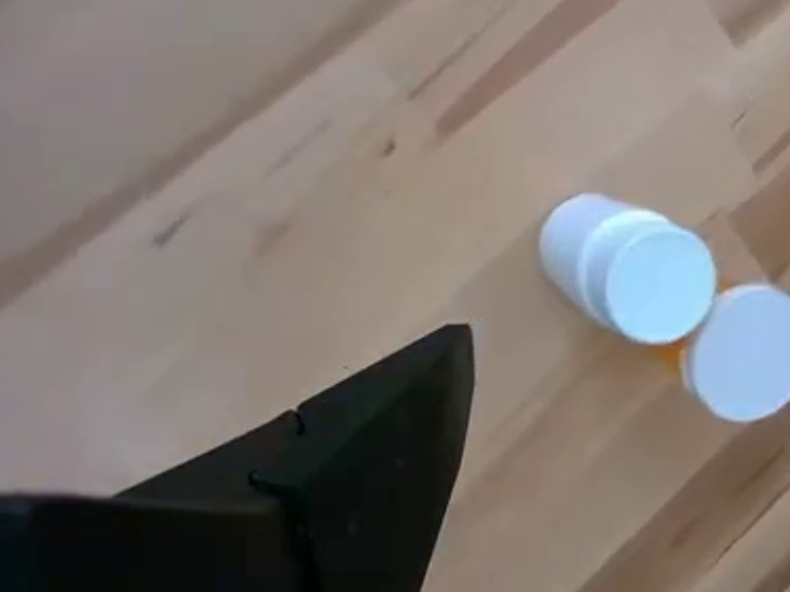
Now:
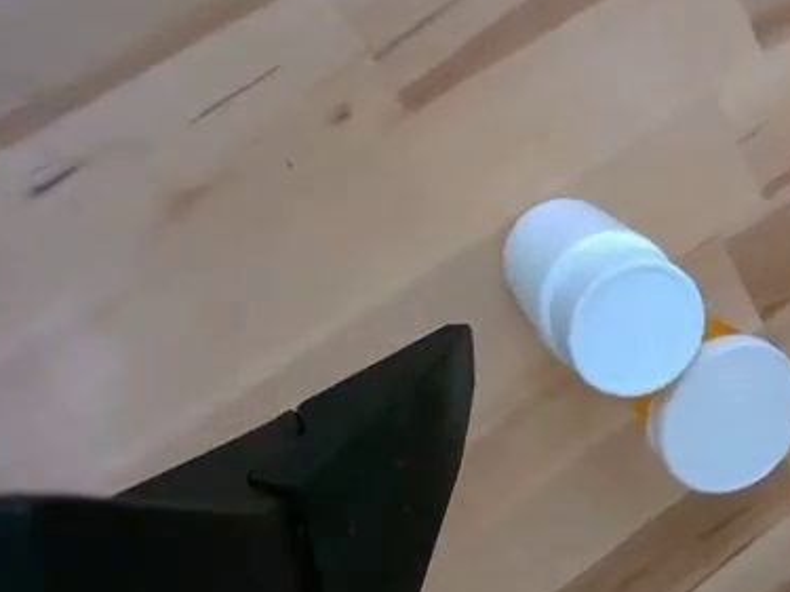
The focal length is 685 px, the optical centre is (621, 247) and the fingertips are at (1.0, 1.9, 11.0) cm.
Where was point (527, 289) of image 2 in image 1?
[565, 271]
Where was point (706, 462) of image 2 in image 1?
[735, 393]
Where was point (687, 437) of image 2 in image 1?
[715, 372]
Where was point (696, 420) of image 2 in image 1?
[721, 357]
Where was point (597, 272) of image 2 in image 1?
[620, 244]
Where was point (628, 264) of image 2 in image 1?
[648, 232]
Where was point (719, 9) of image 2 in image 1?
[695, 16]
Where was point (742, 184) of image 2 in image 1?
[736, 163]
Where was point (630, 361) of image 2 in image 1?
[660, 313]
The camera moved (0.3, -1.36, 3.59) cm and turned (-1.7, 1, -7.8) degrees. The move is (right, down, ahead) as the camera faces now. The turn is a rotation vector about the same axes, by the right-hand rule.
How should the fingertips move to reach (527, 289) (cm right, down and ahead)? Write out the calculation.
In image 1: (565, 271)
Lens distortion: small
Corrected for the turn = (565, 271) rotated by (1.7, -1, 7.8) degrees = (552, 242)
Parallax in y = 242 − 289 = -47 px
Pixels from centre = 242 − 247 = -5 px
Depth = (focal length × move down − pixels from centre × move ahead) / parallax = (685 × (-1.36) − (-5) × 3.59) / (-47) = (-931.6 − (-17.95)) / (-47) = -913.65 / (-47) = 19.4 cm
Right of the camera = (x − centre x) × depth / focal length = (527 − 621) × 19.4 / 685 = -2.7 cm
Down from the camera = (y − centre y) × depth / focal length = (289 − 247) × 19.4 / 685 = 1.2 cm
Offset = (right, down, depth) − fingertips = (-2.7, 1.2, 19.4) − (1.0, 1.9, 11.0) = (-3.7, -0.7, 8.4) cm
Between the fingers? no
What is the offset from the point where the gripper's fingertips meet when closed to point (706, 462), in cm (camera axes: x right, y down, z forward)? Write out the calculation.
In image 1: (735, 393)
Lens distortion: small
Corrected for the turn = (735, 393) rotated by (1.7, -1, 7.8) degrees = (703, 385)
Parallax in y = 385 − 462 = -77 px
Pixels from centre = 385 − 247 = 138 px
Depth = (focal length × move down − pixels from centre × move ahead) / parallax = (685 × (-1.36) − 138 × 3.59) / (-77) = (-931.6 − 495.42) / (-77) = -1427.02 / (-77) = 18.5 cm
Right of the camera = (x − centre x) × depth / focal length = (706 − 621) × 18.5 / 685 = 2.3 cm
Down from the camera = (y − centre y) × depth / focal length = (462 − 247) × 18.5 / 685 = 5.8 cm
Offset = (right, down, depth) − fingertips = (2.3, 5.8, 18.5) − (1.0, 1.9, 11.0) = (1.3, 3.9, 7.5) cm
Between the fingers? no
